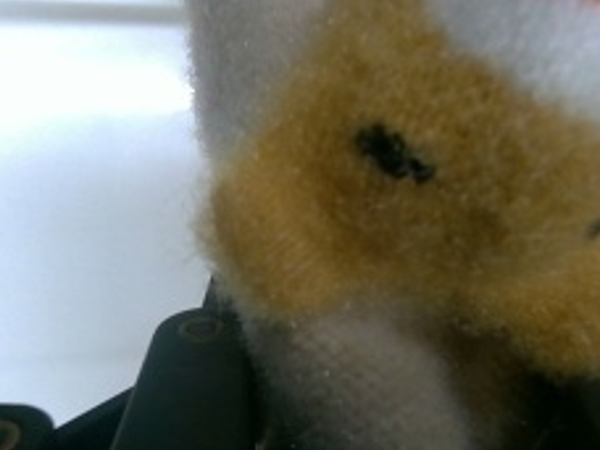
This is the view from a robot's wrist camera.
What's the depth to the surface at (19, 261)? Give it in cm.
Roughly 22 cm from the viewpoint.
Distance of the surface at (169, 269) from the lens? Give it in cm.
About 23 cm.
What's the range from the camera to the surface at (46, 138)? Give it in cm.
Roughly 23 cm.
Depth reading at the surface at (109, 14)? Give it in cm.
The surface at (109, 14) sits about 24 cm away.
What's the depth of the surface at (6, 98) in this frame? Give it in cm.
Looks like 23 cm.
